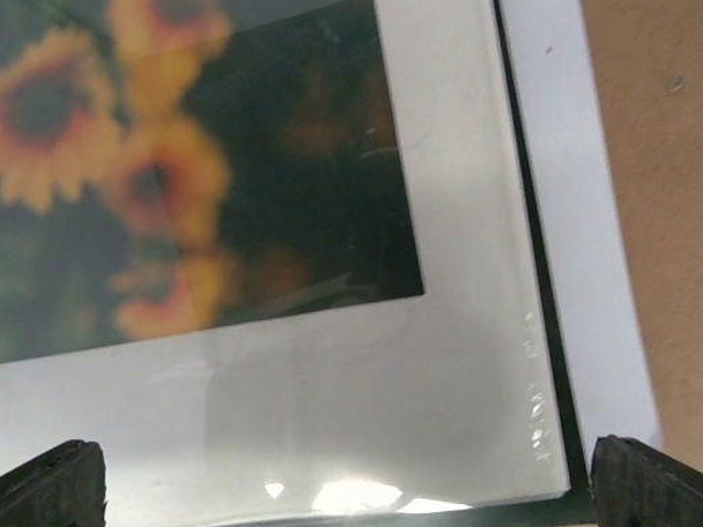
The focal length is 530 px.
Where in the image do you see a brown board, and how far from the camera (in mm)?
[677, 229], 121 mm

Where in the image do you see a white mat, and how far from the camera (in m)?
(448, 364), 0.127 m

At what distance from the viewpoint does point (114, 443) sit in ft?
0.45

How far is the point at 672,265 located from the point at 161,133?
12.7 centimetres

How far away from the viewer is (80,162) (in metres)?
0.14

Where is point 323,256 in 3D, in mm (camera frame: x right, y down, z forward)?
(-7, -2, 129)

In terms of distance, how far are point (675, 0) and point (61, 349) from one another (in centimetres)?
17.3

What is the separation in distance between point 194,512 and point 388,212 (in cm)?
9.3

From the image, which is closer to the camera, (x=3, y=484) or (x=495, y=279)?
(x=3, y=484)

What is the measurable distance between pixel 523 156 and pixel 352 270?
4.8 cm

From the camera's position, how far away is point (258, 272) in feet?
0.43

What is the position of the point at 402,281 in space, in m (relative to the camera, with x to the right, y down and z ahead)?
(0.012, 0.004, 0.127)

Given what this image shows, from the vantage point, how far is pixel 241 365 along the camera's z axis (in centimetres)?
13.2

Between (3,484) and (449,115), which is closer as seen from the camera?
(3,484)

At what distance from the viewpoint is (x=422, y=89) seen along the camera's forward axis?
0.412 feet

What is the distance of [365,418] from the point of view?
0.13 meters

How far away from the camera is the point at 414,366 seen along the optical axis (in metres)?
0.13

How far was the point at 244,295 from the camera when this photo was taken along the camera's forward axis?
0.13 meters
